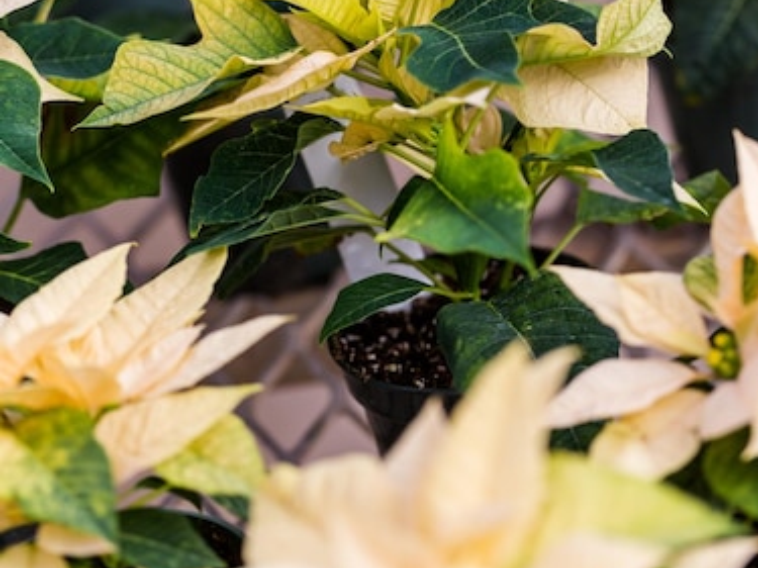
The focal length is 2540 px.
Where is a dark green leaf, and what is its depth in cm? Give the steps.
Location: (522, 322)
Opposite edges: (439, 334), (609, 328)
Apparent size = √((609 - 439)² + (334 - 328)²) = 170 px
True size ≈ 7.8 cm
Depth = focal length × true size / apparent size = 2540 × 7.8 / 170 = 116.5 cm
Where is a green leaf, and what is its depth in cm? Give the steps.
Location: (191, 63)
Opposite edges: (81, 122), (275, 13)
Apparent size = √((275 - 81)² + (122 - 13)²) = 223 px
True size ≈ 10.4 cm
Depth = focal length × true size / apparent size = 2540 × 10.4 / 223 = 118.5 cm
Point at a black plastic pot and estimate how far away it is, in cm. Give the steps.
Location: (395, 366)
Opposite edges: (383, 453), (399, 308)
Apparent size = √((399 - 383)² + (453 - 308)²) = 146 px
True size ≈ 7.2 cm
Depth = focal length × true size / apparent size = 2540 × 7.2 / 146 = 125.3 cm
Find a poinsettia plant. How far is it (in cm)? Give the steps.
Location: (413, 100)
Opposite edges: (104, 87), (710, 184)
Apparent size = √((710 - 104)² + (184 - 87)²) = 614 px
True size ≈ 28.6 cm
Depth = focal length × true size / apparent size = 2540 × 28.6 / 614 = 118.3 cm
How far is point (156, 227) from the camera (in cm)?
166.2
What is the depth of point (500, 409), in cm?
92.5
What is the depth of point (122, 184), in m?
1.268
